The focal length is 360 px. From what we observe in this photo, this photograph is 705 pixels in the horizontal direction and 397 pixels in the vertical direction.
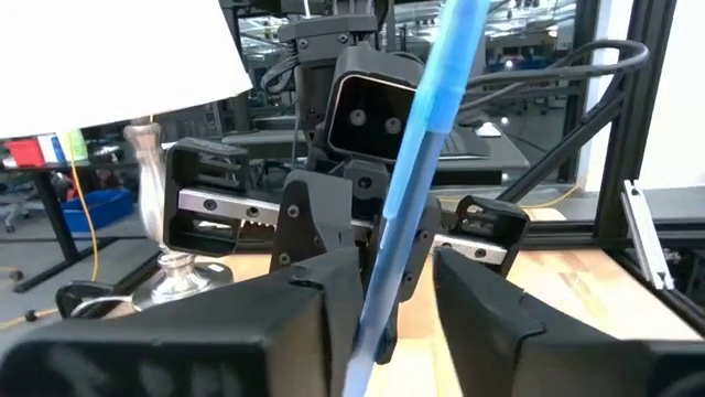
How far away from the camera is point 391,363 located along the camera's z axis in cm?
36.8

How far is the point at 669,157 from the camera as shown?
8.464 feet

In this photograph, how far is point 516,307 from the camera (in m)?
0.068

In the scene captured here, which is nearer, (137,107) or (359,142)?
(359,142)

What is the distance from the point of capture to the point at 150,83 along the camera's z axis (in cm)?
30.8

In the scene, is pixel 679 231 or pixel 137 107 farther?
pixel 679 231

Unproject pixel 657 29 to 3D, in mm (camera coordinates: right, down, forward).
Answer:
(372, -213, 437)

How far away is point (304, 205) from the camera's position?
0.162 meters

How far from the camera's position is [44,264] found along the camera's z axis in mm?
2619

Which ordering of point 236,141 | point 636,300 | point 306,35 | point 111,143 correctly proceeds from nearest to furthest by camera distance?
point 306,35, point 636,300, point 236,141, point 111,143

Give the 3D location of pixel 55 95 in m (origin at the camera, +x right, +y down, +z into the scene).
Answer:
(-0.249, -0.088, 0.293)

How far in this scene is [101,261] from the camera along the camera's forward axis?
8.526 feet

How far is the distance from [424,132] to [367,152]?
11.1cm

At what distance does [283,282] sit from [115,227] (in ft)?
12.502

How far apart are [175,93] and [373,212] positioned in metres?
0.235

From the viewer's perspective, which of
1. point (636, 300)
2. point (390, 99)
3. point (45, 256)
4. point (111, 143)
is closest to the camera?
point (390, 99)

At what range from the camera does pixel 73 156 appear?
201.5 centimetres

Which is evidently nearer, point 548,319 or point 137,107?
point 548,319

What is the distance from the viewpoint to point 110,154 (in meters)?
2.028

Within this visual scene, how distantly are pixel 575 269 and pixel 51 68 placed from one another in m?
0.647

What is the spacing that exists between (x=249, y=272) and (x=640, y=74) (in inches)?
24.01

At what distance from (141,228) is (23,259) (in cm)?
80.9

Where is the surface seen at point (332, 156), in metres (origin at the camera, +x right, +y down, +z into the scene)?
(-0.013, -0.026, 0.201)
